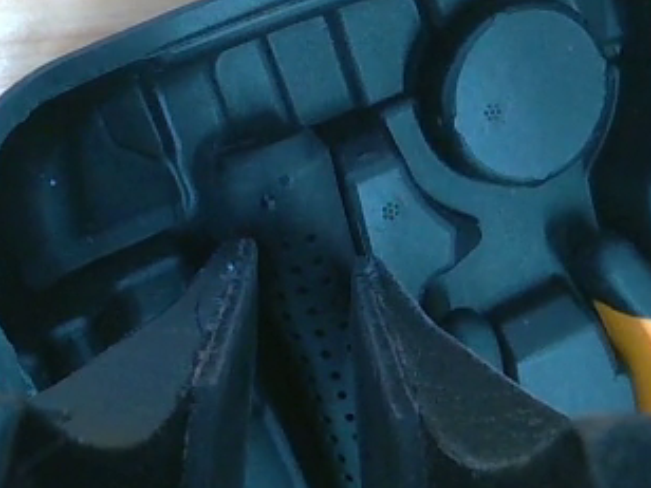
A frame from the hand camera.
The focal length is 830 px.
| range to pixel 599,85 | 16.0 centimeters |
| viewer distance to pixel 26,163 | 13.9 centimeters |
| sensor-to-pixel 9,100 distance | 11.6 centimeters |
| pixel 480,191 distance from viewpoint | 16.8 centimeters |
